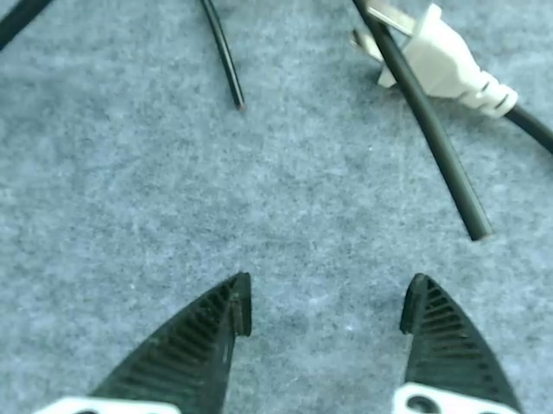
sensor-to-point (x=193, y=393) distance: 8cm.
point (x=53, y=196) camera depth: 13cm.
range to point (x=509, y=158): 12cm.
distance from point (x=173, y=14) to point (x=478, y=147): 11cm.
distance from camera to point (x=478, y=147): 12cm.
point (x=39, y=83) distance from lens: 13cm.
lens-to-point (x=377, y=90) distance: 12cm.
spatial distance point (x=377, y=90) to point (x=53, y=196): 11cm.
